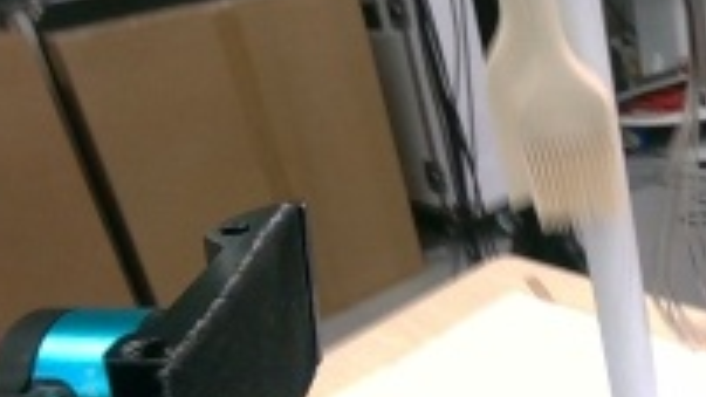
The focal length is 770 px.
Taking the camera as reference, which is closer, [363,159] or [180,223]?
[180,223]

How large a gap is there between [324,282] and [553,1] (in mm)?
2018

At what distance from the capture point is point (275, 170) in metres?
2.11

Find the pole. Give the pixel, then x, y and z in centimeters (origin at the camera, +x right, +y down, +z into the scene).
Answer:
(619,324), at (9.9, 4.7, 27.0)

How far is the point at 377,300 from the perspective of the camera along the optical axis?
2.26 meters

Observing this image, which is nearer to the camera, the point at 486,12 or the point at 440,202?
the point at 486,12

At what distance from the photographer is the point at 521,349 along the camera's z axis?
1.888ft

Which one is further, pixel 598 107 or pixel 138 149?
pixel 138 149

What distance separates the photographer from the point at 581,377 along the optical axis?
0.52m

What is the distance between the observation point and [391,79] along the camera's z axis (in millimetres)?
2370

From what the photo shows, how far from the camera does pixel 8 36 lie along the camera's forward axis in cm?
180.7

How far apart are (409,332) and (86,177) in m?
1.43

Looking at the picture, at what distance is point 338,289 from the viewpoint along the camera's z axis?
2.25 m

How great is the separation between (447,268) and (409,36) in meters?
0.71

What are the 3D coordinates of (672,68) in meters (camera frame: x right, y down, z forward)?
(1.289, -0.532, 2.924)

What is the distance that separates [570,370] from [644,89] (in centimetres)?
261.1

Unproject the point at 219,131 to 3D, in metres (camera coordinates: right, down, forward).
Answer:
(-0.322, -0.167, 2.021)

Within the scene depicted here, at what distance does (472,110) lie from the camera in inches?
61.72
